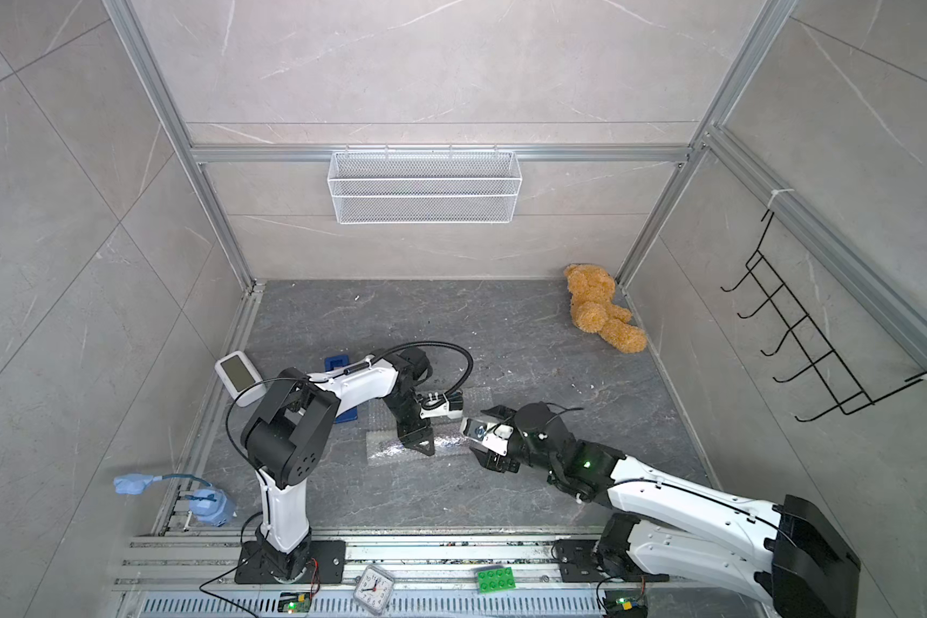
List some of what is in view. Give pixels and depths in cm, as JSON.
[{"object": "small white analog clock", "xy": [374, 586], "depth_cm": 70.7}, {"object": "green toy brick", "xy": [499, 579], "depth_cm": 70.1}, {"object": "tan teddy bear", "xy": [589, 314], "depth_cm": 95.4}]
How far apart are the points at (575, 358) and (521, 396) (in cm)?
19.7
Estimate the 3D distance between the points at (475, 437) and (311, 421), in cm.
30.4
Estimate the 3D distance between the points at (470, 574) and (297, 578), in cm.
32.1
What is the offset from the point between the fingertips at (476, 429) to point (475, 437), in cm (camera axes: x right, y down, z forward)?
-2.1, -2.6, -13.4
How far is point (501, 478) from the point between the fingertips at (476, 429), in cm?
14.2
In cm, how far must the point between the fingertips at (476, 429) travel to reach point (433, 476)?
15.2
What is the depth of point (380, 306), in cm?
117.9
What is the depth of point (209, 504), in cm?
73.8
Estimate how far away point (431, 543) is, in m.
0.786
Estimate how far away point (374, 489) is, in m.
0.840
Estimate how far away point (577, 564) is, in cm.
74.5
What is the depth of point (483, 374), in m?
1.026
